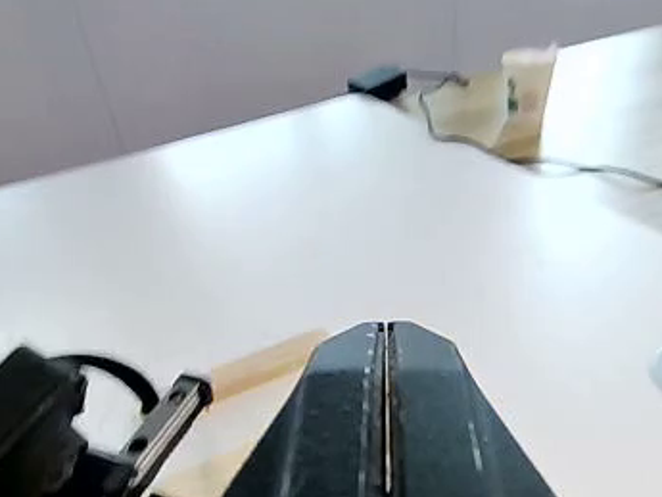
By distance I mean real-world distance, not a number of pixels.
How far off is the spot at pixel [641, 233] from the spot at pixel [156, 315]?
0.400 m
Camera-to-spot at pixel [123, 488] range?
0.188 m
Estimate the real-world distance between the spot at pixel [520, 256] and the spot at pixel [342, 114].
0.440 m
What's the distance from my viewpoint to the spot at pixel [520, 256]?
0.466 m
The spot at pixel [156, 315] vs the spot at pixel [536, 365]: how much deeper into the scene is the first?
0.119 m
Say the depth of the spot at pixel [641, 233].
0.465 m
